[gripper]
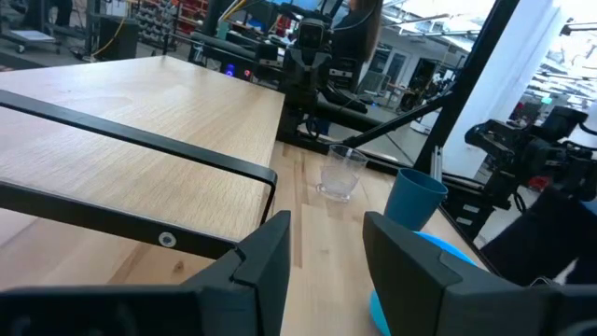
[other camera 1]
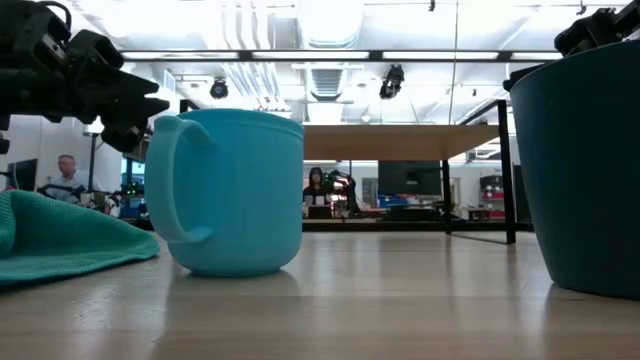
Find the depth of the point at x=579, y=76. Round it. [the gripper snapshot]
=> about 383 centimetres
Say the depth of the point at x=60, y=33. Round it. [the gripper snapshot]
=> about 301 centimetres
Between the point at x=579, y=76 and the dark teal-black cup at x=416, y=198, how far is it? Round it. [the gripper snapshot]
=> about 492 centimetres
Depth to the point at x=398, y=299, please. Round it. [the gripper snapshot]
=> about 8 centimetres
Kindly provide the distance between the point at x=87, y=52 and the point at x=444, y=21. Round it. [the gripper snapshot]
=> about 413 centimetres
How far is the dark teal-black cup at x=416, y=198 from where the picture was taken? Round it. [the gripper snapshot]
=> about 48 centimetres
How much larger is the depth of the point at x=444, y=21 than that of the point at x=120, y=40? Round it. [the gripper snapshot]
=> about 70 centimetres
